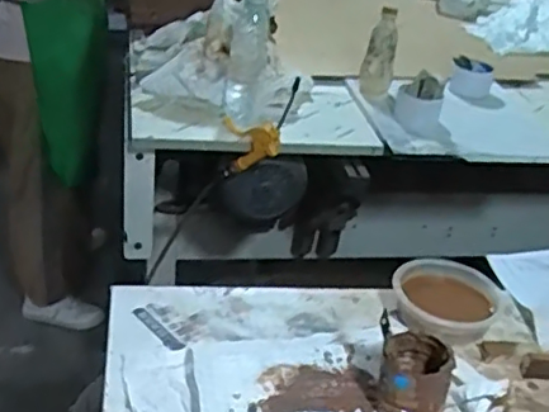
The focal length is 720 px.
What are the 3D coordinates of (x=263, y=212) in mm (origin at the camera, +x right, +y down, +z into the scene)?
(-21, 12, 1339)

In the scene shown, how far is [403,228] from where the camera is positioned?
1882 mm

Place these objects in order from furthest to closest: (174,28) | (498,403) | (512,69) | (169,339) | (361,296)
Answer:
(512,69)
(174,28)
(361,296)
(169,339)
(498,403)

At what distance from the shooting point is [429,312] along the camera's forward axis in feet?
2.78

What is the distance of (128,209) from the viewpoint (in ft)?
4.13

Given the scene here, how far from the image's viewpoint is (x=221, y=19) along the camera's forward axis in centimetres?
127.8

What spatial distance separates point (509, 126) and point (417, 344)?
0.76m

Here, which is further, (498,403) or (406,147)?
(406,147)

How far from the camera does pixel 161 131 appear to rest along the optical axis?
1226mm

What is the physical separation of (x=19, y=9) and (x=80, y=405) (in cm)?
86.4

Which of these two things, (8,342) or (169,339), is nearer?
(169,339)

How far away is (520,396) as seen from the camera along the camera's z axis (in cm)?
76.6

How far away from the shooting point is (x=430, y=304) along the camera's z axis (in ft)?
2.80

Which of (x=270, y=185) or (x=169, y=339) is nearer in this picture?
(x=169, y=339)

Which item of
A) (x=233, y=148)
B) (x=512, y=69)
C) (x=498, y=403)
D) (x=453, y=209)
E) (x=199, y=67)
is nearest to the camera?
(x=498, y=403)

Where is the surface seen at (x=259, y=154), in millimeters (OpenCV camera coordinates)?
(-25, -86, 1189)

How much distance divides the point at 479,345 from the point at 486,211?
115.6 cm

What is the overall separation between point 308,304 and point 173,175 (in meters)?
0.83

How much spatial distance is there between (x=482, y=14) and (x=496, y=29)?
88mm

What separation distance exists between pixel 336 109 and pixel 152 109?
341 millimetres

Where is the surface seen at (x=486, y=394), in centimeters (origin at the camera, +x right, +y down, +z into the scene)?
(20.7, 18.5, 70.5)

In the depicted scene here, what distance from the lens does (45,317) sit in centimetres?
202.0

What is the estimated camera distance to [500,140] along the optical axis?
1.30m
